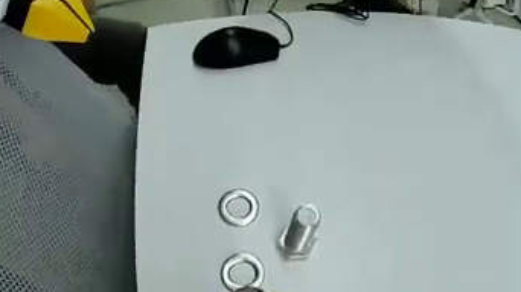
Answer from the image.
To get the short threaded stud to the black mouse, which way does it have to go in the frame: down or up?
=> up
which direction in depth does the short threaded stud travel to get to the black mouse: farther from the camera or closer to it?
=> farther
